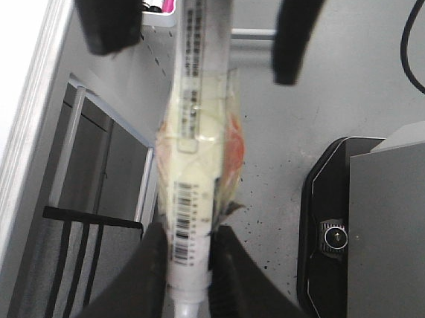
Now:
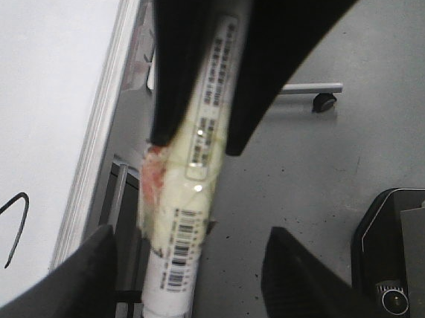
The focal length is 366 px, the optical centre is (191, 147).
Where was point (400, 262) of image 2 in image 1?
[345, 203]
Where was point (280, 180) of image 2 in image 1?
[242, 126]
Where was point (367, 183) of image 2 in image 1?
[323, 131]
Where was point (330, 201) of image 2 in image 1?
[287, 148]
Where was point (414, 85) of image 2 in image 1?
[378, 38]
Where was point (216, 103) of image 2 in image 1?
moved
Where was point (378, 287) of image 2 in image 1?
[322, 225]
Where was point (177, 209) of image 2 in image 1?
moved
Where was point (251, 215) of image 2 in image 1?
hidden
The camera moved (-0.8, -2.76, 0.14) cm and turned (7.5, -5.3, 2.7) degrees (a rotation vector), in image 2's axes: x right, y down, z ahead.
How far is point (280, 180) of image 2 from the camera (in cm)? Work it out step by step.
In image 1: (242, 126)
Lens distortion: small
With the camera's turn undone = (242, 126) rotated by (-7.5, 5.3, -2.7) degrees = (277, 171)
Shift in y = 171 - 180 = -9 px, too small to triangulate
Estimated depth ≈ 108.9 cm
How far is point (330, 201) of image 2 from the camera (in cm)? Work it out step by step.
In image 1: (287, 148)
Lens distortion: small
With the camera's turn undone = (287, 148) rotated by (-7.5, 5.3, -2.7) degrees = (326, 191)
Shift in y = 191 - 201 = -10 px
Pixels from centre = 191 - 147 = 44 px
Depth = (focal length × move down - pixels from centre × move ahead) / shift = (366 × (-2.76) - 44 × 0.14) / (-10) = (-1010.16 - 6.16) / (-10) = -1016.32 / (-10) = 101.6 cm
